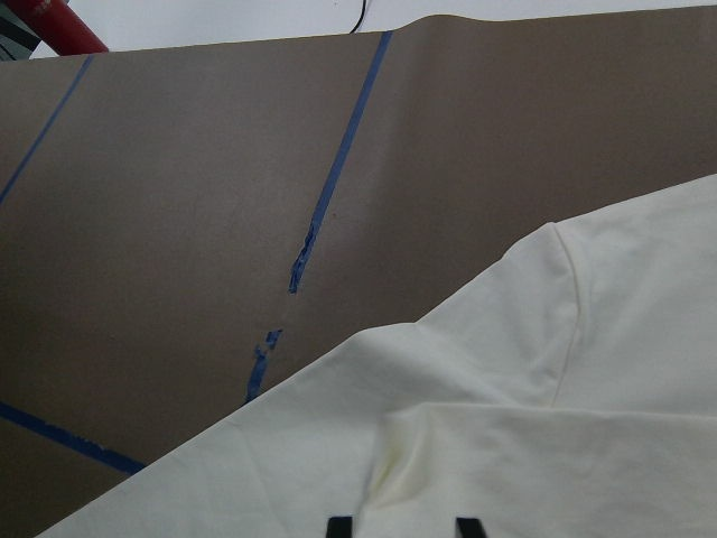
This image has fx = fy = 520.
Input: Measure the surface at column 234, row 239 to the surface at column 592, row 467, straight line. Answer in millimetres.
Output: roughly 292 mm
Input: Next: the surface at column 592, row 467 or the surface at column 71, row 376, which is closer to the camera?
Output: the surface at column 592, row 467
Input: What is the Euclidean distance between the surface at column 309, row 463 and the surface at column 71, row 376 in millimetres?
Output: roughly 225 mm
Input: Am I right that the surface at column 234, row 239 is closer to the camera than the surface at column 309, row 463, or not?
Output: no
